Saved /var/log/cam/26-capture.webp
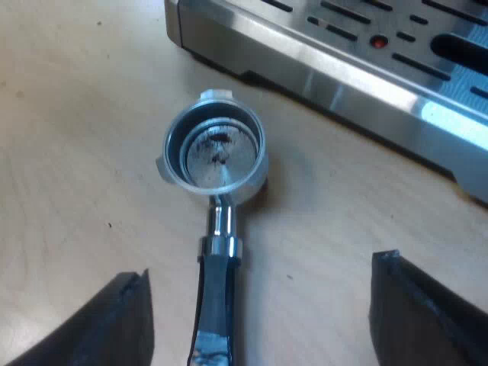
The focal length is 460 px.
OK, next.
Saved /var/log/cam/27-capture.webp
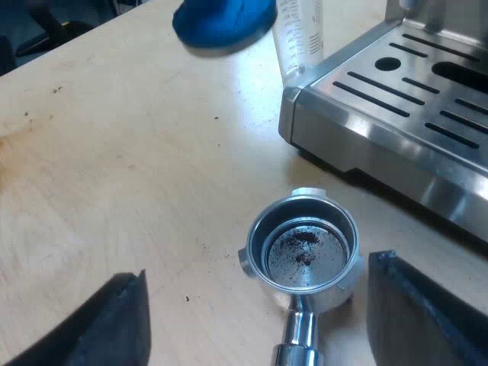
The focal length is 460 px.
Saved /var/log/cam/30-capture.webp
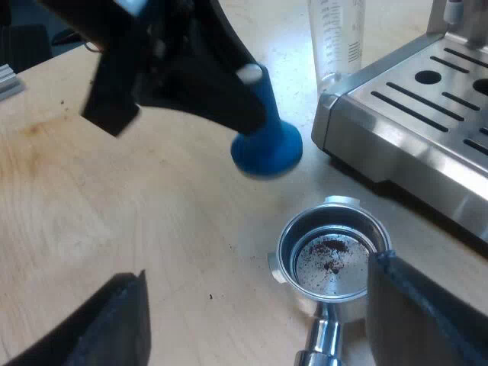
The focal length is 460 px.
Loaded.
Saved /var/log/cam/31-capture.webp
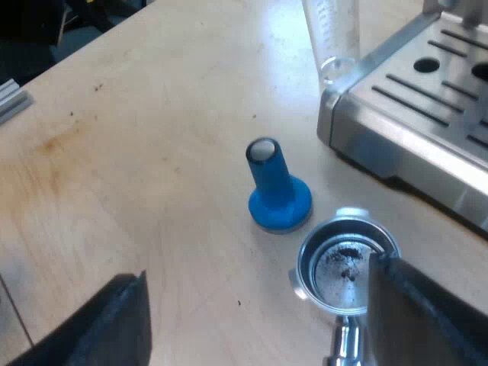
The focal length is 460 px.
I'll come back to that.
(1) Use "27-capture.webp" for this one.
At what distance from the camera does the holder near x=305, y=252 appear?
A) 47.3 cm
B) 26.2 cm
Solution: B) 26.2 cm
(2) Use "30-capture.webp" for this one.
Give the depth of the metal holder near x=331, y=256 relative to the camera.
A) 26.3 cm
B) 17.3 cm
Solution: A) 26.3 cm
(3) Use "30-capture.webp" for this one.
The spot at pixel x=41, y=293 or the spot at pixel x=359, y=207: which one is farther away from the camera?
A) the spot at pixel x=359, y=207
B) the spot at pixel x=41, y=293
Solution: B) the spot at pixel x=41, y=293
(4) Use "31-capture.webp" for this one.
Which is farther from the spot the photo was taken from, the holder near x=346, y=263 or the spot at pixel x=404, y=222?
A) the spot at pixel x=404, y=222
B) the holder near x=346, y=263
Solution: A) the spot at pixel x=404, y=222
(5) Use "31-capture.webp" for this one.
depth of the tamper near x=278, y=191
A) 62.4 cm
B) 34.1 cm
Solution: B) 34.1 cm
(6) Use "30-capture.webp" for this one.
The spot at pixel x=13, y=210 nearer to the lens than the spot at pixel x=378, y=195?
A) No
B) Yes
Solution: A) No
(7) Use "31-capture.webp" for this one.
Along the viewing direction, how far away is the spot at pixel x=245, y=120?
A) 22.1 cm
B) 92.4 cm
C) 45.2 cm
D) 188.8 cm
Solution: C) 45.2 cm
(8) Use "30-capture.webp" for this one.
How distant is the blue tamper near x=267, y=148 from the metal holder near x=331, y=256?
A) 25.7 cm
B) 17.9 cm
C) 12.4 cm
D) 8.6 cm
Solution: D) 8.6 cm
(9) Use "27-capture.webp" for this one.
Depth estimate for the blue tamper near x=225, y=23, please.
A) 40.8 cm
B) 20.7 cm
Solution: B) 20.7 cm
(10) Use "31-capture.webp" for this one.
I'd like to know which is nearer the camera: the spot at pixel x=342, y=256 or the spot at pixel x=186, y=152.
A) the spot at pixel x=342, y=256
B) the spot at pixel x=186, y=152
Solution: A) the spot at pixel x=342, y=256
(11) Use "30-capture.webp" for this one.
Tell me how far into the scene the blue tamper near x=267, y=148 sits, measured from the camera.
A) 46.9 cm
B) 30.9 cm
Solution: B) 30.9 cm
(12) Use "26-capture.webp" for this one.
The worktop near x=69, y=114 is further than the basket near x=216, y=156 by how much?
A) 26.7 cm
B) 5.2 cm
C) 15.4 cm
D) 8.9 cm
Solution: D) 8.9 cm
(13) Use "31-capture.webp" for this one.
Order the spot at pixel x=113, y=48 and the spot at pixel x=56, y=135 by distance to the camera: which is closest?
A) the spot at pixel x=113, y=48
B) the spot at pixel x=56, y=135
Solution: B) the spot at pixel x=56, y=135
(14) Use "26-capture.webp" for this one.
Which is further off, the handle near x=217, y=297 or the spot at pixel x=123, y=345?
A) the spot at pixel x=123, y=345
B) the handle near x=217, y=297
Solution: B) the handle near x=217, y=297
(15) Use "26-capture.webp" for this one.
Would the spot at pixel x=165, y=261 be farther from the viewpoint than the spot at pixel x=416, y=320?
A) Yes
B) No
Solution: A) Yes
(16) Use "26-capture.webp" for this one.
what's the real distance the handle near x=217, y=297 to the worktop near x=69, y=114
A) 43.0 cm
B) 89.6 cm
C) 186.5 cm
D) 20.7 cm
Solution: D) 20.7 cm
